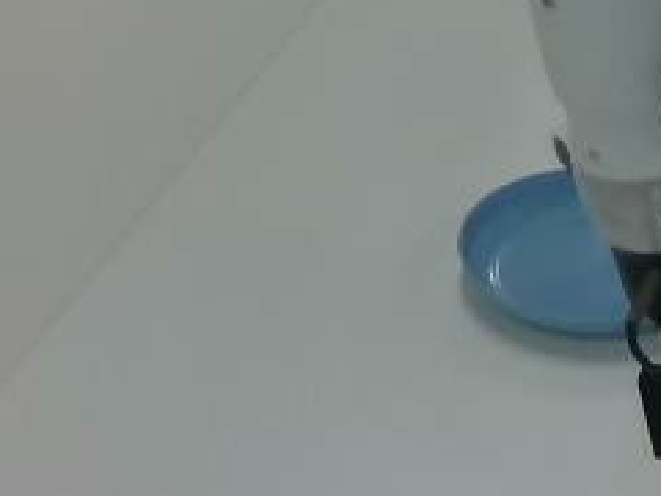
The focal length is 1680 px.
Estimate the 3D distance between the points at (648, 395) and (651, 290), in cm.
5.6
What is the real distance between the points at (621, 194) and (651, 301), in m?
0.080
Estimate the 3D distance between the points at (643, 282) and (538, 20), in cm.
16.4
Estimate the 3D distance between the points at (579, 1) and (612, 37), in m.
0.023
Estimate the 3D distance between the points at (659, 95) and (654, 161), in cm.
3.8
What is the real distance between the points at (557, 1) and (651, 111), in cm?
7.2
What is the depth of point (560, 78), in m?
0.807
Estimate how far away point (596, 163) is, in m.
0.833
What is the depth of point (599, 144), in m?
0.825
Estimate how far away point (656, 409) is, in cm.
89.4
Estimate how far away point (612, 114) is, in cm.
80.3
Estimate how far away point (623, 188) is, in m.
0.831
